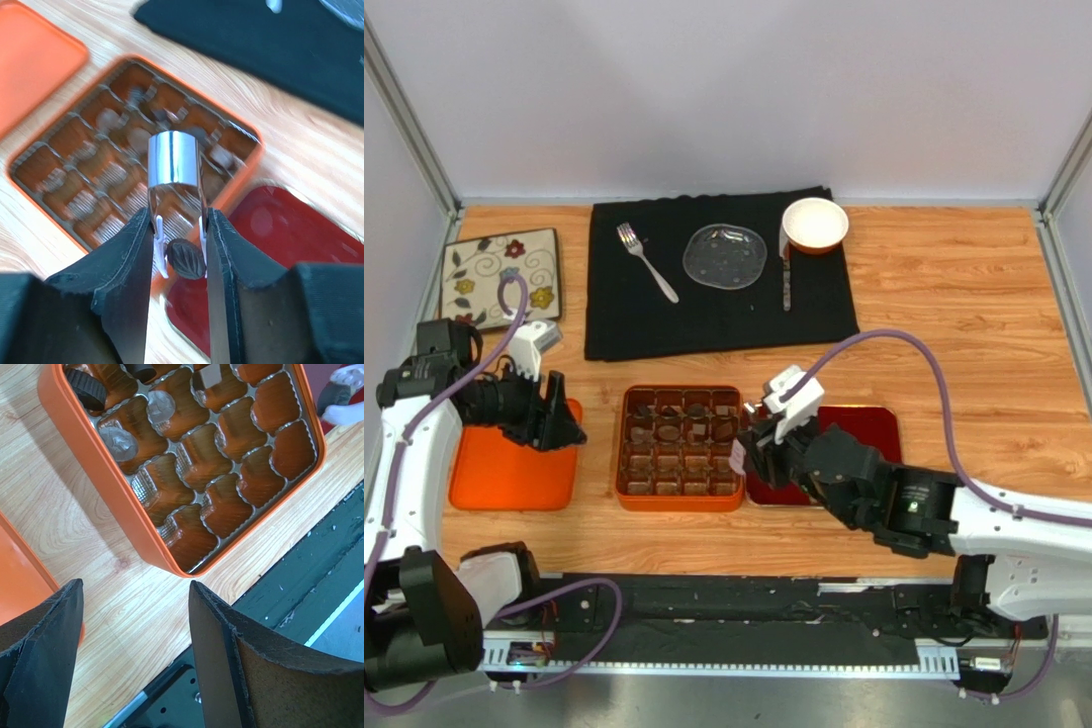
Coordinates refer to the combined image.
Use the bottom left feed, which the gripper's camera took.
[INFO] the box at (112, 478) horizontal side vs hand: Left.
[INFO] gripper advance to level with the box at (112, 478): 95 millimetres.
